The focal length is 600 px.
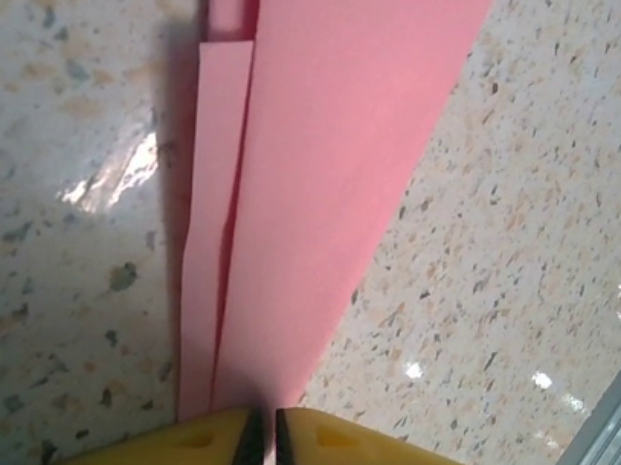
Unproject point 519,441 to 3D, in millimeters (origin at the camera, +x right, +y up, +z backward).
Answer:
(64, -64, -190)

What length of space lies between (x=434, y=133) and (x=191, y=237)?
0.050 meters

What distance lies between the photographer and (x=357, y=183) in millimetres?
88

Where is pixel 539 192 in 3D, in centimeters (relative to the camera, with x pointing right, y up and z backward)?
(5.2, 0.9, -14.0)

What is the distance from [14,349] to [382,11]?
0.201 ft

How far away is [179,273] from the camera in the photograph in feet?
0.241

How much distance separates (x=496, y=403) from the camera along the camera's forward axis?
0.544 feet

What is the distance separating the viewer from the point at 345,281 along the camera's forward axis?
9.6 cm

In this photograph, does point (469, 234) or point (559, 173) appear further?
point (559, 173)

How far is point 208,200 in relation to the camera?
7.1cm

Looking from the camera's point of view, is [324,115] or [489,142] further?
[489,142]

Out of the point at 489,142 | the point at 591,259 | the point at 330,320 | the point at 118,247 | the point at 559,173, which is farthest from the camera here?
the point at 591,259

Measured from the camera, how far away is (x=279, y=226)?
0.262 ft

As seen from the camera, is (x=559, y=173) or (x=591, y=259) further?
(x=591, y=259)

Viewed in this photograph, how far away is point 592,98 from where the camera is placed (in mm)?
143

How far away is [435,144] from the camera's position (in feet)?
0.340

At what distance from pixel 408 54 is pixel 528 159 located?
0.056 meters

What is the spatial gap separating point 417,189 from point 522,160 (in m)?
0.036

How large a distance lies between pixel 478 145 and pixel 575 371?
0.125m

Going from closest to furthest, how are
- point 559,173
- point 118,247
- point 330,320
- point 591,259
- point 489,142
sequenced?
point 118,247 → point 330,320 → point 489,142 → point 559,173 → point 591,259

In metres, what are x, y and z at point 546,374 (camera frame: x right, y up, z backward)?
(0.071, -0.043, -0.188)

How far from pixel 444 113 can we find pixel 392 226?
2.1 cm

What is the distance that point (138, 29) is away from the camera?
59mm
